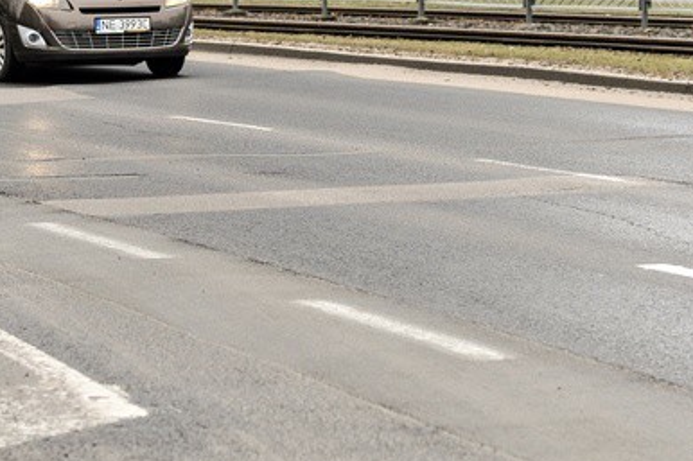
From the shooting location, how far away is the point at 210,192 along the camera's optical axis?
12453mm

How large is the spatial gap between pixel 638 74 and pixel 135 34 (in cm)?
467

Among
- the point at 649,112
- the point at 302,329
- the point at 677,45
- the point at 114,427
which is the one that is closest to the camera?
the point at 114,427

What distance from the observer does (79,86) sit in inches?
791

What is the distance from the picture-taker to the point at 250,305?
8.83m

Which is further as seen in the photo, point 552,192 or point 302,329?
point 552,192

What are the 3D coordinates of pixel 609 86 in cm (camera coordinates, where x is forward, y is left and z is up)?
(2000, -239, 131)

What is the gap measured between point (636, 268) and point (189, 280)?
2.00 m

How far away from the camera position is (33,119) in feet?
55.5

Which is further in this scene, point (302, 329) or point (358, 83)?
point (358, 83)

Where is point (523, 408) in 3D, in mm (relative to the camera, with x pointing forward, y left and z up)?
(7017, -562, -566)

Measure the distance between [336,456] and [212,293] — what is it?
9.29 feet

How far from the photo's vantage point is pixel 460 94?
1931 centimetres

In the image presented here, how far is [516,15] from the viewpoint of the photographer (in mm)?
28274

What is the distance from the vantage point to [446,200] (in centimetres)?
1211

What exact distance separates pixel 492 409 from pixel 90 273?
3090 millimetres

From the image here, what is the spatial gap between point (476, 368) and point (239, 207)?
4.36 metres

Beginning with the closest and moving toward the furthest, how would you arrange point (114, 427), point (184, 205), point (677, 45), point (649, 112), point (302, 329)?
point (114, 427)
point (302, 329)
point (184, 205)
point (649, 112)
point (677, 45)

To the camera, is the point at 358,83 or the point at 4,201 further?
the point at 358,83

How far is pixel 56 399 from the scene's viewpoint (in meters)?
7.14

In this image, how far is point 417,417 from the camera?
6890mm

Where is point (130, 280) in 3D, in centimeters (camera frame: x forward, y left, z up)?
(942, 94, -22)

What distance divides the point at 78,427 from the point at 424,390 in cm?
122
